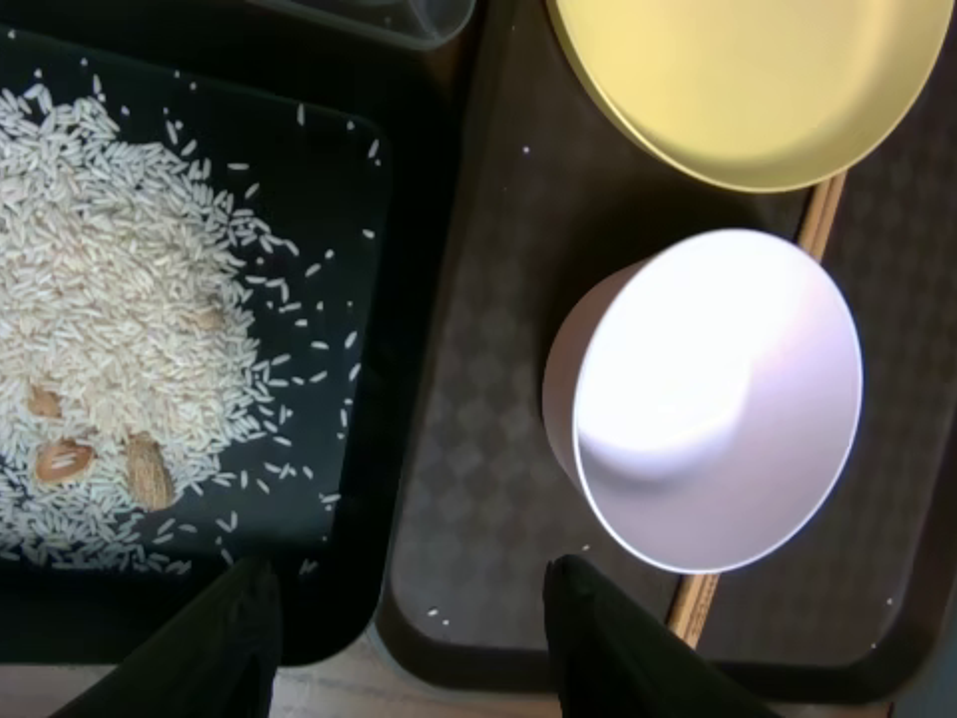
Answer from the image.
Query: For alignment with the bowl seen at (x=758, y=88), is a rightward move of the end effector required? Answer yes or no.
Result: yes
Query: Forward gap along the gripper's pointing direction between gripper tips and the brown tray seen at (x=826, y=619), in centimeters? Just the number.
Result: 15.3
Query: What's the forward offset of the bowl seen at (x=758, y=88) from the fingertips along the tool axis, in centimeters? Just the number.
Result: 21.2
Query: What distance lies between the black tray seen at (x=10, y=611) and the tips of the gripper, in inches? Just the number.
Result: 6.4
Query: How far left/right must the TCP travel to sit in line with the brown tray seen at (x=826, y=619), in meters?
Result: 0.203 right
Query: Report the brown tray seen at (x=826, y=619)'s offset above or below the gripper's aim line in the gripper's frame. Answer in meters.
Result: 0.176 down
